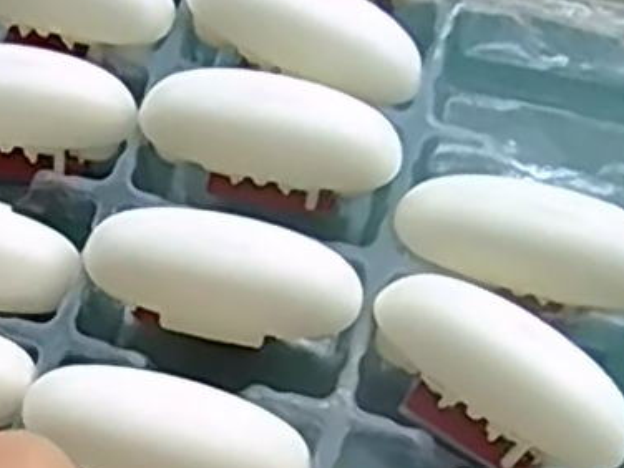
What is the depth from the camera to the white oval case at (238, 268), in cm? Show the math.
Opposite edges: (83, 249), (362, 306)
Physical size across the line of sight ≈ 7.0 cm
Size in pixels = sqrt((362 - 83)^2 + (306 - 249)^2) = 285 px
Focal length ≈ 1070 px
Distance = focal length * physical size / size in pixels = 1070 * 7.0 / 285 = 26.3 cm
